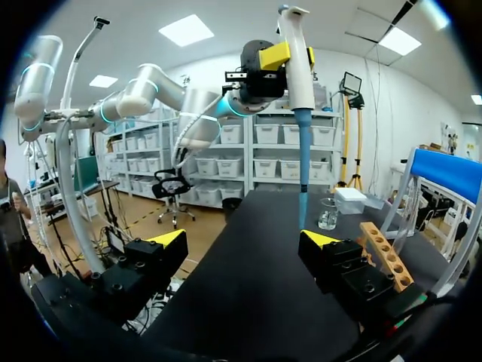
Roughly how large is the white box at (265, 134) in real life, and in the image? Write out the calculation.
Actual span ≈ 24.2 cm
Opposite edges: (257, 134), (277, 134)
Span in pixels = 277 - 257 = 20 px
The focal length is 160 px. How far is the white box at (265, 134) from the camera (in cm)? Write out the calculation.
Distance from the camera = focal length × actual span / span in pixels = 160 × 24.2 / 20 = 193.6 cm
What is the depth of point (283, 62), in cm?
12.9
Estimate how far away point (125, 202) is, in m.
2.423
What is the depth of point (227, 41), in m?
1.810
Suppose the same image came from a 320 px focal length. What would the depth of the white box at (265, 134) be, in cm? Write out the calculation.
Distance from the camera = focal length × actual span / span in pixels = 320 × 24.2 / 20 = 387.2 cm
